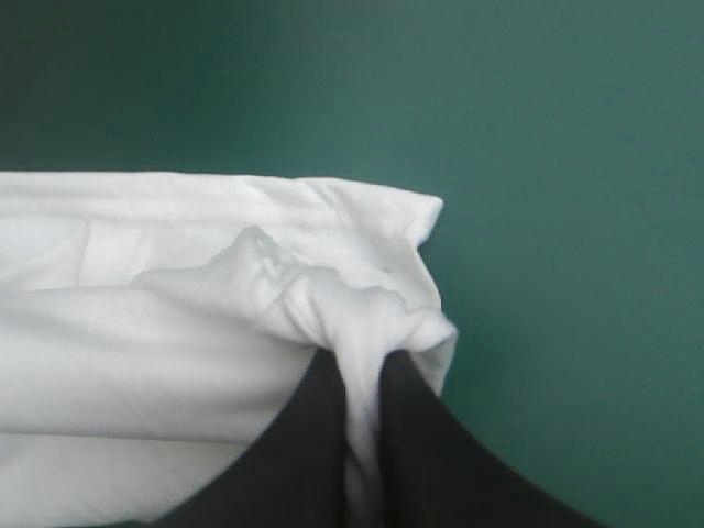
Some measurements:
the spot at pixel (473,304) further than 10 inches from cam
No.

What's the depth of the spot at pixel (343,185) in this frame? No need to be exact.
Around 8 inches.

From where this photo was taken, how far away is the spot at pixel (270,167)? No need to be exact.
I'd estimate 9 inches.

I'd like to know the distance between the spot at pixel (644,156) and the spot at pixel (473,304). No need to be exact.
Just about 3 inches.

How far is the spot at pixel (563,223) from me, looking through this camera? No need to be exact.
8 inches or so.

